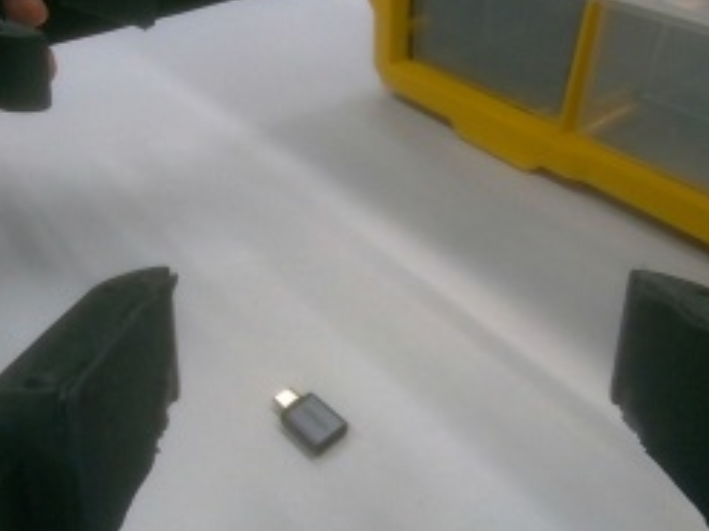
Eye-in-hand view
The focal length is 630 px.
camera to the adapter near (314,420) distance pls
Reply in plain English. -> The distance between the lens and the adapter near (314,420) is 21 centimeters.
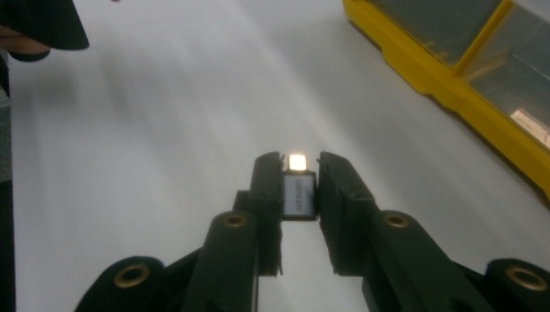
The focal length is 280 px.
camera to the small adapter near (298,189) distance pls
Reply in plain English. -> The distance between the lens and the small adapter near (298,189) is 9 centimeters.
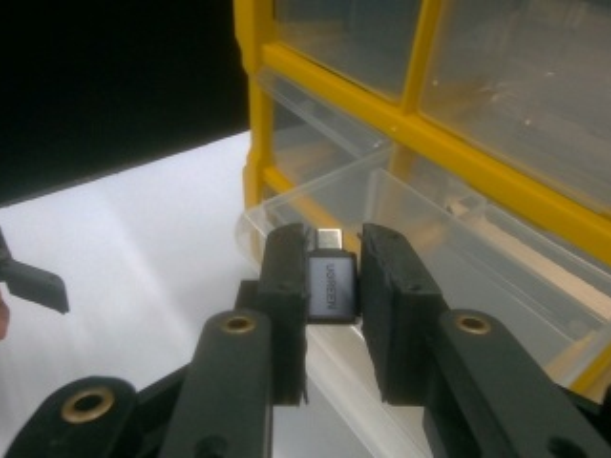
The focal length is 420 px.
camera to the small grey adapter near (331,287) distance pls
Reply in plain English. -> The distance between the lens and the small grey adapter near (331,287) is 9 centimeters.
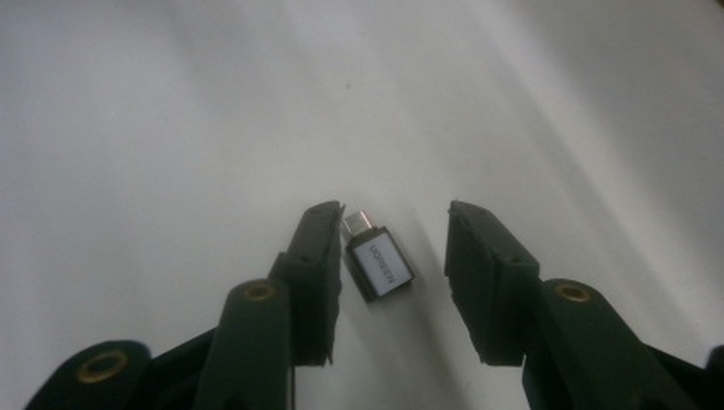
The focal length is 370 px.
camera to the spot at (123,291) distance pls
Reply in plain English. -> The distance between the lens and the spot at (123,291) is 11 centimeters.
